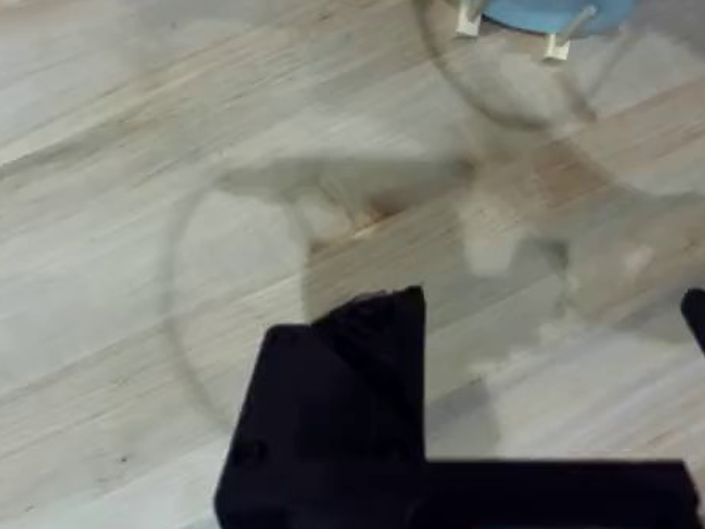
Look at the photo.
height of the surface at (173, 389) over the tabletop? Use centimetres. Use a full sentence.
Relative to the tabletop, the height of the surface at (173, 389) is 0.0 centimetres.
